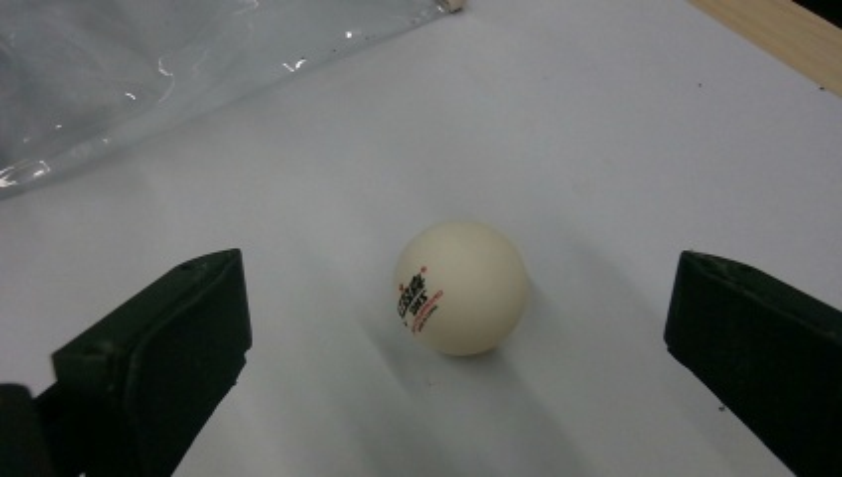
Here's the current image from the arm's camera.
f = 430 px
[request] In the real world, how wide is the ball? Reply in plain English.
[reply] Approximately 37 mm.
